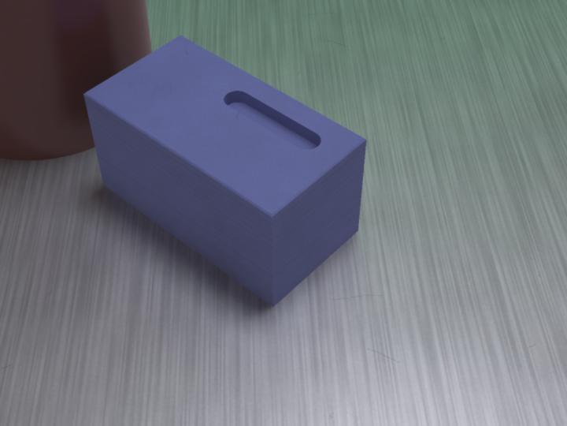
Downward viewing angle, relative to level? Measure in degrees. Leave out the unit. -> 47
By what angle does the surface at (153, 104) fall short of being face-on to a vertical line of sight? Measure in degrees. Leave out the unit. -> 0
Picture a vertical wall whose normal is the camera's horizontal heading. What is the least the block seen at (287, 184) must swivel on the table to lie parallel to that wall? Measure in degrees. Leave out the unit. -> 42
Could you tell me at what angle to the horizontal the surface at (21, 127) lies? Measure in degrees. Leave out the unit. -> 89
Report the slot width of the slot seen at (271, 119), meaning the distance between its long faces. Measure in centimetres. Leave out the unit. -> 0.8
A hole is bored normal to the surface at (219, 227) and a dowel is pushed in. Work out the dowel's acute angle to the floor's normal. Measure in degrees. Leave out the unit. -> 90
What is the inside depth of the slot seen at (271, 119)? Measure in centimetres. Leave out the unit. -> 0.5
